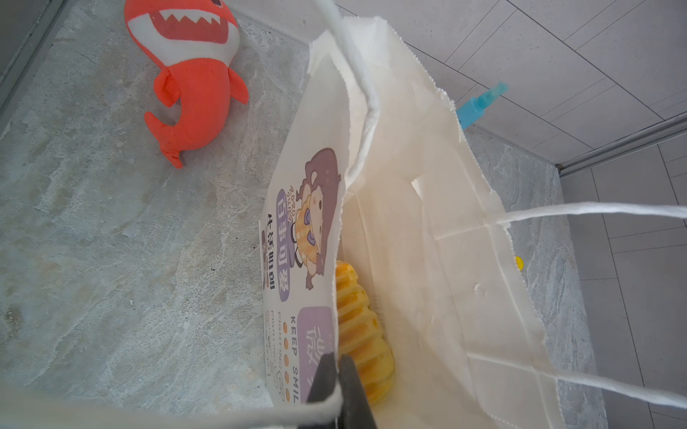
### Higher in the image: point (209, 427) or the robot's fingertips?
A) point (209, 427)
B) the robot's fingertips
B) the robot's fingertips

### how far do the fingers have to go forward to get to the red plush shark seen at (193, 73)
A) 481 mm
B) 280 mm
B) 280 mm

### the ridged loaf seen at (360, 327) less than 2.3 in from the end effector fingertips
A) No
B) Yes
A) No

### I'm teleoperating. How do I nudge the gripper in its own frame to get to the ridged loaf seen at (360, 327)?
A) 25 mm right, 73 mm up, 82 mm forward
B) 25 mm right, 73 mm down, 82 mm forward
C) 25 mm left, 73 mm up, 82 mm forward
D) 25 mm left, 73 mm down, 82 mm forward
B) 25 mm right, 73 mm down, 82 mm forward

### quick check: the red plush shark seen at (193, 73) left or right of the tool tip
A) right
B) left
B) left

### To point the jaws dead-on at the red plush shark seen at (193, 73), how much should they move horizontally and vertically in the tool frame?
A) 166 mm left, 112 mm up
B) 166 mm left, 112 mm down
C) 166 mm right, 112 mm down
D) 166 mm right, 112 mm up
A) 166 mm left, 112 mm up

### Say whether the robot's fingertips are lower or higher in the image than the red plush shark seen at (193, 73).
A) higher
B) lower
B) lower

